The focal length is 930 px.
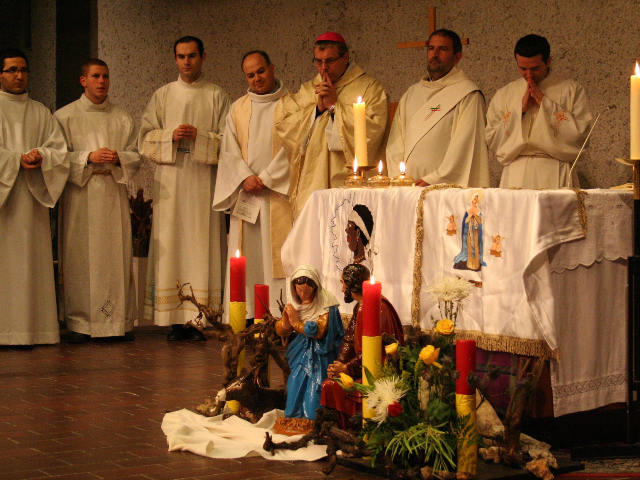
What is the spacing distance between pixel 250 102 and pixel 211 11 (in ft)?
8.87

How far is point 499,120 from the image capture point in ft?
18.5

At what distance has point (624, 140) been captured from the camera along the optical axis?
6347 mm

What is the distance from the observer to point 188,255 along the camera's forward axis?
752 centimetres

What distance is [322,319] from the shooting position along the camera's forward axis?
13.9ft

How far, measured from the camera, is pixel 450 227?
4217 mm

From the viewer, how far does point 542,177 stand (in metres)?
5.48

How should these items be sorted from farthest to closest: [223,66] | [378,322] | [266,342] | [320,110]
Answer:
[223,66] > [320,110] > [266,342] > [378,322]

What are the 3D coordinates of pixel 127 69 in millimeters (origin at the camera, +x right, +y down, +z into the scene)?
(-2141, -1903, 10373)

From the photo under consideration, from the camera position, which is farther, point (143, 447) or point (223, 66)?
point (223, 66)

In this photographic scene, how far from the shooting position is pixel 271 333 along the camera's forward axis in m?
4.48

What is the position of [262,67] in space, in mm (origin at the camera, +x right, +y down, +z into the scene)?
(-440, -1332, 7169)

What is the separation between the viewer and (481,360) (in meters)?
4.03

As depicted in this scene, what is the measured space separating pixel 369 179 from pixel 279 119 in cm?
205

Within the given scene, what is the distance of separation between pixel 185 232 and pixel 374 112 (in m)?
2.08

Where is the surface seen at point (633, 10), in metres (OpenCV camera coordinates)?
(2.10, -1.53, 6.20)

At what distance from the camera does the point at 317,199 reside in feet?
16.9

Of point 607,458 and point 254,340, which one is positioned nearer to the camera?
point 607,458

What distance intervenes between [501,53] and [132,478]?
4.64 meters

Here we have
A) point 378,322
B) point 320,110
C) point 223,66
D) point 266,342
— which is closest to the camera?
point 378,322

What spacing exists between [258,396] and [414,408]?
1.16 m

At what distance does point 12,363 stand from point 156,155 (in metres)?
1.99

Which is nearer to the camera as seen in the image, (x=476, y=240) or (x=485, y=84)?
(x=476, y=240)
